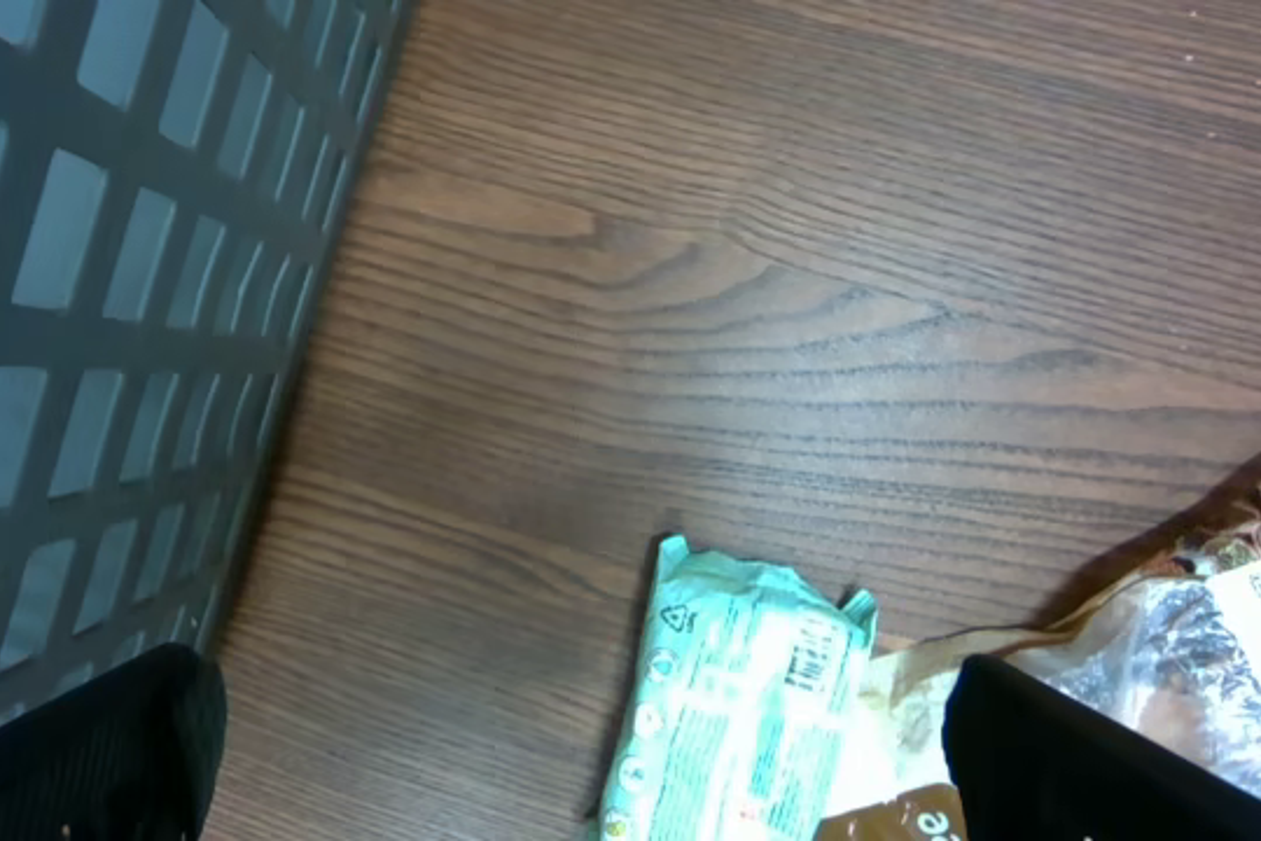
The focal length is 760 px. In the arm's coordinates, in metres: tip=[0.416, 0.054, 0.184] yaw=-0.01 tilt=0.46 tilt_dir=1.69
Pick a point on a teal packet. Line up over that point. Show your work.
Teal packet: pixel (753, 655)
Where the gripper would land: (602, 514)
Offset right in the image ~ 0.051 m
Offset up in the image ~ -0.044 m
Image right, in the arm's axes = (cos(yaw), sin(yaw)) = (cos(-0.01), sin(-0.01)) = (1.000, -0.010)
Image up, in the arm's axes = (-sin(yaw), cos(yaw)) = (0.010, 1.000)
Move = offset right * image right + offset up * image up = 0.051 * (1.000, -0.010) + (-0.044) * (0.010, 1.000) = (0.051, -0.045) m
New position = tip + move = (0.416, 0.054) + (0.051, -0.045) = (0.467, 0.009) m
Length of the move = sqrt(0.051**2 + (-0.045)**2) = 0.068 m
Lined up already (within 0.02 m)? 0.068 >= 0.02, so no
